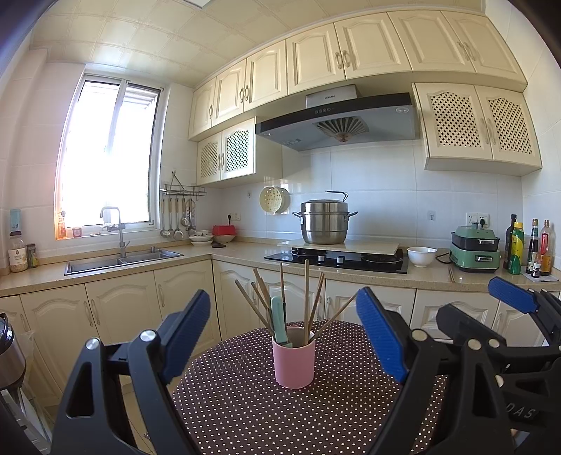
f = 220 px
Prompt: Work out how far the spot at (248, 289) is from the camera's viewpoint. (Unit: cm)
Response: Depth: 123.7 cm.

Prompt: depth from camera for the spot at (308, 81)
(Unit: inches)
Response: The camera is 40.8 in from the spot at (308, 81).

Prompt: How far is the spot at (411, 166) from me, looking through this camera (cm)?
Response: Looks like 115.6 cm.

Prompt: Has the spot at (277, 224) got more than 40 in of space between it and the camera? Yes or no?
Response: Yes

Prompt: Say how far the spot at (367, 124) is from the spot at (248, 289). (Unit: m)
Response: That's roughly 1.187 m.

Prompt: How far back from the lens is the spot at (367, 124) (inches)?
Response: Approximately 40.9 in.

